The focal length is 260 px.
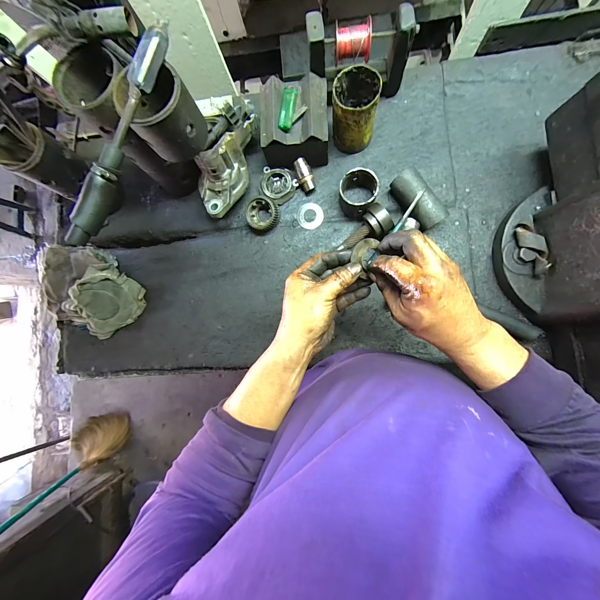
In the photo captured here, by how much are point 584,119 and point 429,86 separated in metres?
0.263

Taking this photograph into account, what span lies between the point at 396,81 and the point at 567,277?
0.443m

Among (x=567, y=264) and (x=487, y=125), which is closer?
(x=567, y=264)

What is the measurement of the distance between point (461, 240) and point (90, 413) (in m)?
1.827

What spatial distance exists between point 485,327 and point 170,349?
0.546 meters

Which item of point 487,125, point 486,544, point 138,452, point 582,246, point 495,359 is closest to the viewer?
point 486,544

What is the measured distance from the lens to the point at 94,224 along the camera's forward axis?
1.052 feet

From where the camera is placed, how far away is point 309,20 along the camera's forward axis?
1.284 ft

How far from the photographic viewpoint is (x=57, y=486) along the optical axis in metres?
1.138

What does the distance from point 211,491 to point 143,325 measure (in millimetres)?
407

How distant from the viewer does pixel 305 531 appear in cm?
15.3

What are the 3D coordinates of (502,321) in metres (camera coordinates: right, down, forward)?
(0.336, 0.035, 0.432)

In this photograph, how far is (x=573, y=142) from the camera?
0.386 metres

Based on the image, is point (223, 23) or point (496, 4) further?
point (223, 23)

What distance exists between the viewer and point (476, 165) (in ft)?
1.625

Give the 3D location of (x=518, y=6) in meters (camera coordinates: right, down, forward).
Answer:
(0.445, -0.598, 0.530)

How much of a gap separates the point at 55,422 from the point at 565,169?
2.609 m

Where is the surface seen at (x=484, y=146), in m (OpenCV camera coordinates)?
(0.352, -0.292, 0.496)

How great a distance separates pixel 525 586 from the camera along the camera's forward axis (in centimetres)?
13.8

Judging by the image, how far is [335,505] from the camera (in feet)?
0.545

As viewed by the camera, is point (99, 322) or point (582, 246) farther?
point (99, 322)

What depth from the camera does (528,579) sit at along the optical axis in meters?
0.141

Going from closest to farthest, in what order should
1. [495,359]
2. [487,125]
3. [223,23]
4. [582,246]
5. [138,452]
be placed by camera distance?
[495,359], [582,246], [487,125], [223,23], [138,452]
